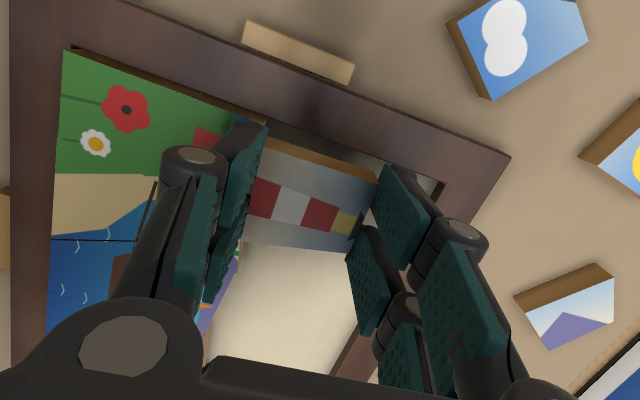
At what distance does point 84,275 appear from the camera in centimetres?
17.9

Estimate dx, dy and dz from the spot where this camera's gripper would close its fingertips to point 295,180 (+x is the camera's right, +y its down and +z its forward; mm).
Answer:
(-6, -15, 6)

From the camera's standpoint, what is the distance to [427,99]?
0.538ft

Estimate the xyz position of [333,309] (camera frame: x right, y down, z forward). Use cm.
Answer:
(0.9, 6.9, 21.4)

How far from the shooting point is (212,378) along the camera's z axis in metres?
0.038

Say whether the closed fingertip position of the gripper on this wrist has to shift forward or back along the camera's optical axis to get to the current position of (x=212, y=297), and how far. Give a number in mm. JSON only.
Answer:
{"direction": "back", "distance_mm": 21}

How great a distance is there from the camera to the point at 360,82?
6.31 inches

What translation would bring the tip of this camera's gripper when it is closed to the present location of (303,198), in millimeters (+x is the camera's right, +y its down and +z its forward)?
(-3, -8, 9)

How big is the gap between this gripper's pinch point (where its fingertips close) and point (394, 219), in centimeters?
3.3

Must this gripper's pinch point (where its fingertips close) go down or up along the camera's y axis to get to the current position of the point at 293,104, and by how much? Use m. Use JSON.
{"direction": "up", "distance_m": 0.050}

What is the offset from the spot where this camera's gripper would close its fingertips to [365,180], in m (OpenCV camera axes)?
(0.022, -0.015, 0.007)

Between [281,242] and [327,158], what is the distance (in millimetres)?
42

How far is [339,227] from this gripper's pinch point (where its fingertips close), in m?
0.021

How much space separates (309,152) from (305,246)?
1.63 inches

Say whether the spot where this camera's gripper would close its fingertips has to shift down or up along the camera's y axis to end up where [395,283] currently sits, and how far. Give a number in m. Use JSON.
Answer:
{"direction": "down", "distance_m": 0.022}

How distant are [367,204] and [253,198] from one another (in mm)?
47

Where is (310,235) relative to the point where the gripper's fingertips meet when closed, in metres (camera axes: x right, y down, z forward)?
(0.000, 0.008, 0.018)

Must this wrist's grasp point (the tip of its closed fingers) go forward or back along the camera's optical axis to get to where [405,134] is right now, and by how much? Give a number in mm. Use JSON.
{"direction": "forward", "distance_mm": 28}

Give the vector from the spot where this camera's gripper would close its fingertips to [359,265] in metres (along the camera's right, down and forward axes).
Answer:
(0.020, 0.019, 0.008)

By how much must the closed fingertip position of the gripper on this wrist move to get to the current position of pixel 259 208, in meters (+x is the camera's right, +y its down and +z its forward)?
(-0.021, -0.004, 0.011)
